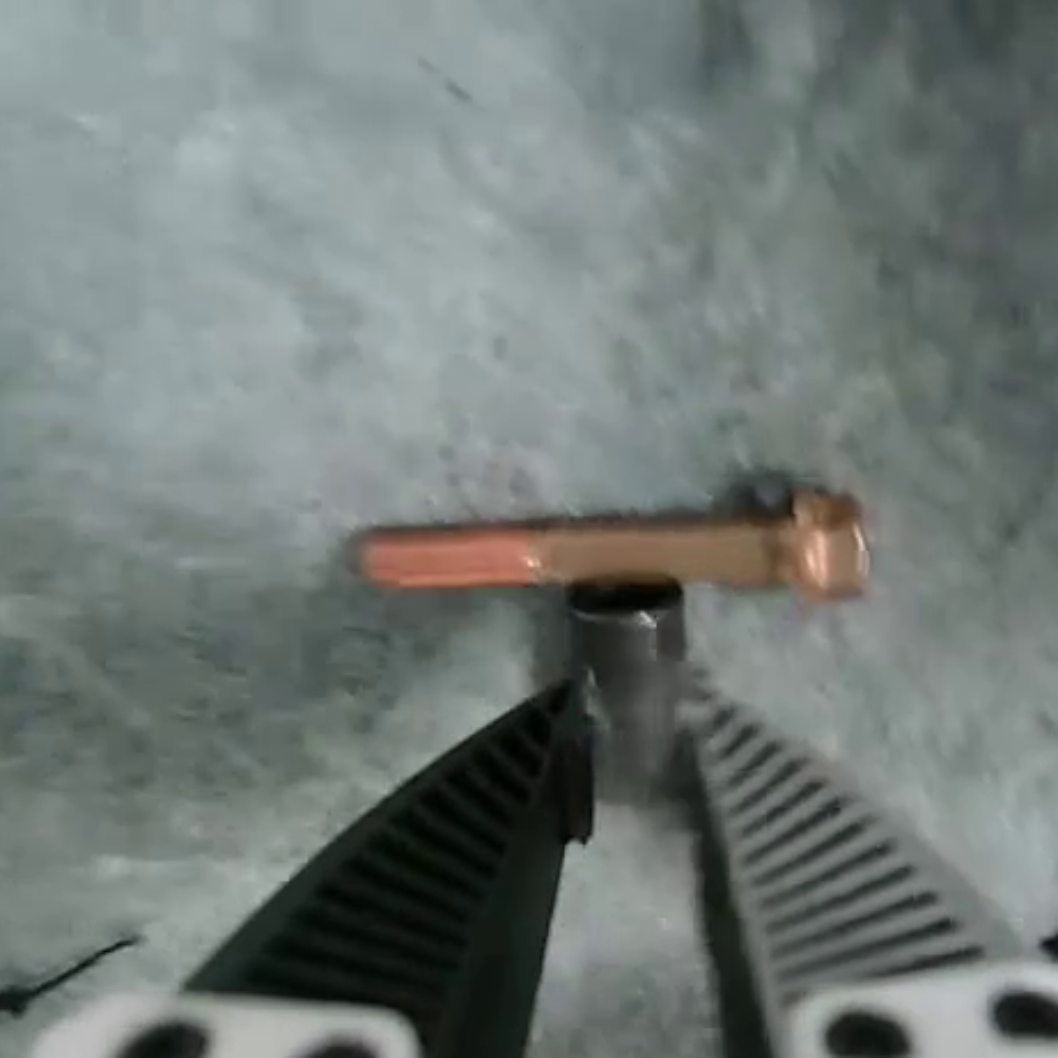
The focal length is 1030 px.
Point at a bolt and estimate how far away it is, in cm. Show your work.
Pixel: (613, 554)
Opposite edges: (378, 527), (866, 543)
Size in the image = √((866 - 378)² + (543 - 527)²) = 488 px
Real size ≈ 7.5 cm
Depth = focal length × real size / size in the image = 1030 × 7.5 / 488 = 15.8 cm
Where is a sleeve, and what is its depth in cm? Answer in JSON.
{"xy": [627, 655], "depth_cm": 13.6}
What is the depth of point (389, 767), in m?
0.18
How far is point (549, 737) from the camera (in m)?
0.12
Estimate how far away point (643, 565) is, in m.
0.15
